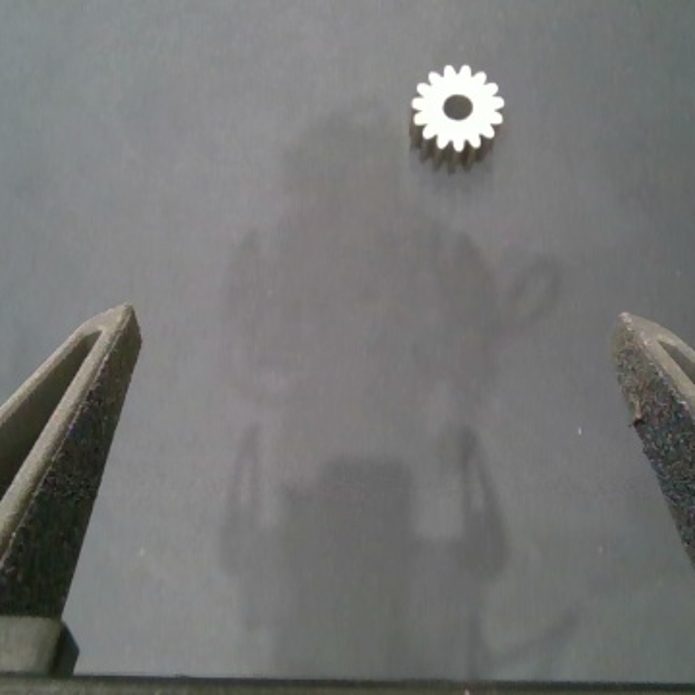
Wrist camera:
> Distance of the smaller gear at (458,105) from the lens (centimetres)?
30.1
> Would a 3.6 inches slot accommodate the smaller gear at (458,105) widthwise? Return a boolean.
True
